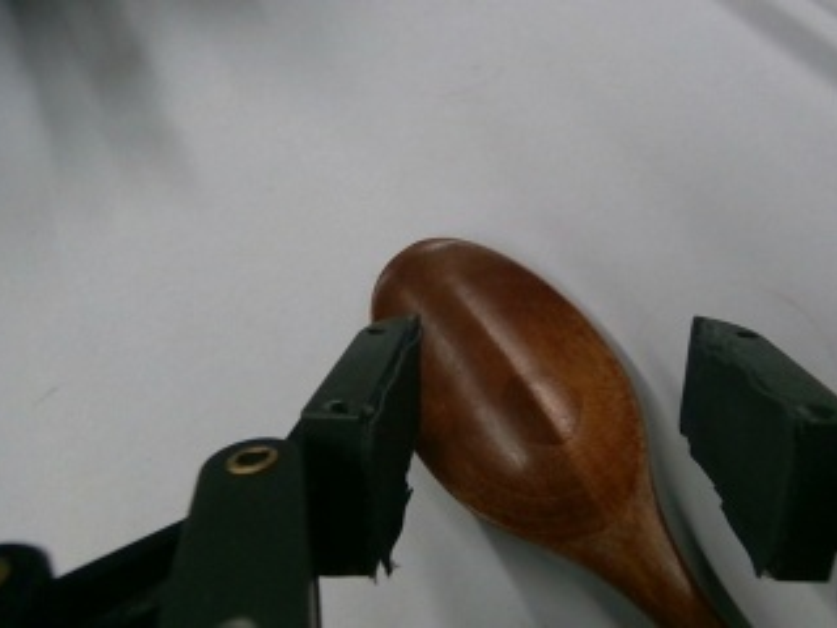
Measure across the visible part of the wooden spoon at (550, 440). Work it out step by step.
Actual size ≈ 3.2 cm
Endpoints: (444, 481), (637, 407)
Size in pixels = √((637 - 444)² + (481 - 407)²) = 207 px
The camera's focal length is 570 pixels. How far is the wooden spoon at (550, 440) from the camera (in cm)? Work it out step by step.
Distance from the camera = focal length × actual size / size in pixels = 570 × 3.2 / 207 = 8.8 cm
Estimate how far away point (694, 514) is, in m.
0.10
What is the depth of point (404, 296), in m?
0.10
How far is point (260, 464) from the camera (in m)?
0.06
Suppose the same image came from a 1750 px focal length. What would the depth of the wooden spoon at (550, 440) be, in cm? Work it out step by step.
Distance from the camera = focal length × actual size / size in pixels = 1750 × 3.2 / 207 = 27.1 cm
